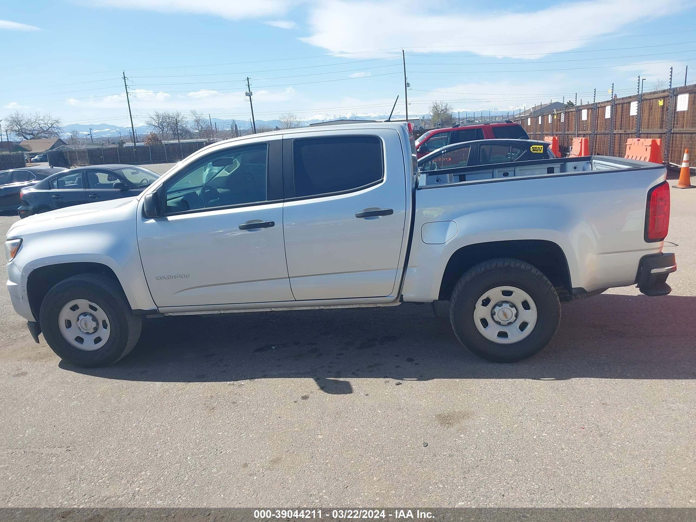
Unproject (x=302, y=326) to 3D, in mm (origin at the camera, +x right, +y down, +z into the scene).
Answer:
(-465, 671, 5688)

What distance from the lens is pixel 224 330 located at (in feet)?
18.9

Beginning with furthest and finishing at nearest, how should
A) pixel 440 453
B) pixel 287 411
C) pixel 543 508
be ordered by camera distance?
pixel 287 411 > pixel 440 453 > pixel 543 508

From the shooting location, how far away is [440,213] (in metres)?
4.37

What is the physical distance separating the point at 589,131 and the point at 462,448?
833 inches

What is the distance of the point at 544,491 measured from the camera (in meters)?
2.91

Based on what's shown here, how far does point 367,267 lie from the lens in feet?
14.8

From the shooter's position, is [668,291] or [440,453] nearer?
[440,453]

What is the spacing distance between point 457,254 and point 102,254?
2.97 m

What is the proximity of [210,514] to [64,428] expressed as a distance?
162 centimetres

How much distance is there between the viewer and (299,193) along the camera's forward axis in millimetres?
4566

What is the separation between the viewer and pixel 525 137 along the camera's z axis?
13.8 m

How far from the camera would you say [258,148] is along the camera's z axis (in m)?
4.70

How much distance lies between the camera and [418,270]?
449 cm

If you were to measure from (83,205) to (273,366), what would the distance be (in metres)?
2.56

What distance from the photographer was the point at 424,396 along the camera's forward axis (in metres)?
4.03

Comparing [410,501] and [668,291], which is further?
[668,291]

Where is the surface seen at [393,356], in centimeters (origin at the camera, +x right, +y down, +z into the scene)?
(40, 83, 479)

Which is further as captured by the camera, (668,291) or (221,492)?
(668,291)

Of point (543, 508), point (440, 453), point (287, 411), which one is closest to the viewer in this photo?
point (543, 508)

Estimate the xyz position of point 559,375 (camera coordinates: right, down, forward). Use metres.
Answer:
(1.62, 0.88, 4.23)

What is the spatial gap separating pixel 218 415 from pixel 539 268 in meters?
2.92

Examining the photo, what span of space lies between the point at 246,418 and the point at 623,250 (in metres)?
3.11
